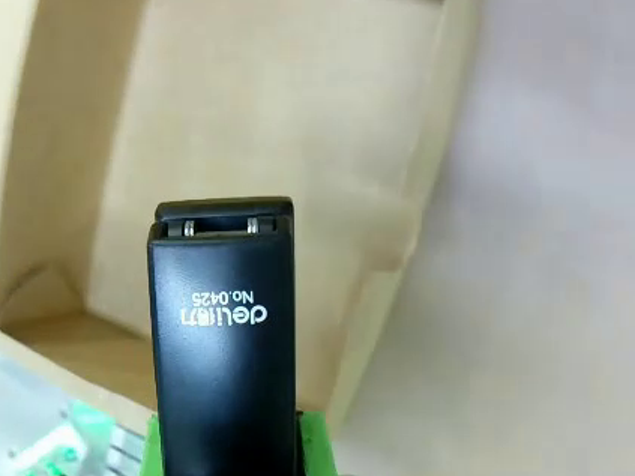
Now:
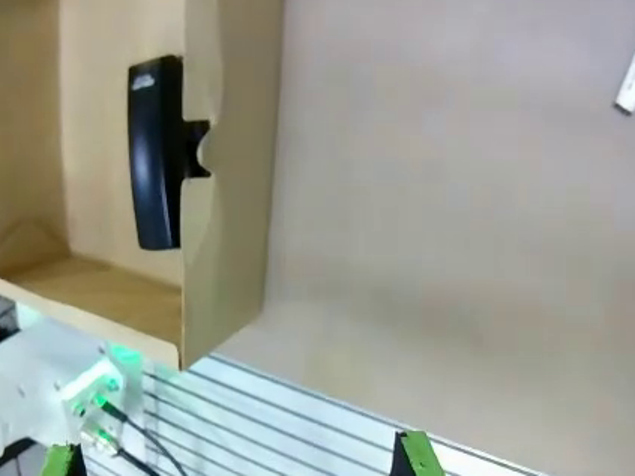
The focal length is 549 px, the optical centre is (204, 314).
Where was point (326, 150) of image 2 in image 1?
[473, 255]
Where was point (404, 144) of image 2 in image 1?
[561, 265]
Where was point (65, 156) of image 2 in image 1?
[107, 190]
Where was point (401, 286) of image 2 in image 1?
[518, 414]
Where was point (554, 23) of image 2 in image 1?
out of view
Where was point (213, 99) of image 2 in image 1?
[425, 176]
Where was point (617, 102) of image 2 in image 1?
out of view
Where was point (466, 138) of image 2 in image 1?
[622, 271]
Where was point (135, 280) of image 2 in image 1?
hidden
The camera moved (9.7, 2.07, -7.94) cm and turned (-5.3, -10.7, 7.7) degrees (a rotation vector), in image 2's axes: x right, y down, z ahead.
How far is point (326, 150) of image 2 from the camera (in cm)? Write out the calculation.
Match in image 1: (473, 255)
Lens distortion: too large to triangulate
Depth by eye ≈ 28.8 cm
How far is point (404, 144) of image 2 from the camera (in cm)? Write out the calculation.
Match in image 1: (561, 265)
Lens distortion: too large to triangulate
Depth by eye ≈ 26.1 cm
